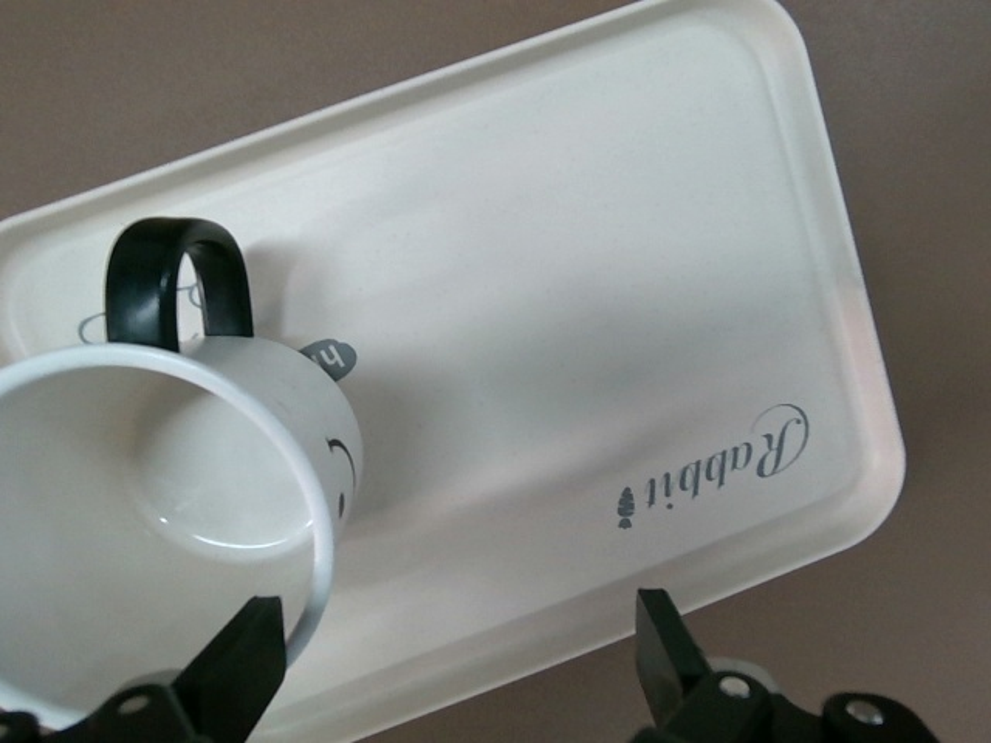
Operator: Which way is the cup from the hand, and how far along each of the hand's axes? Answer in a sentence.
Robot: The move is 4.3 inches left, 0.7 inches up and 2.3 inches forward.
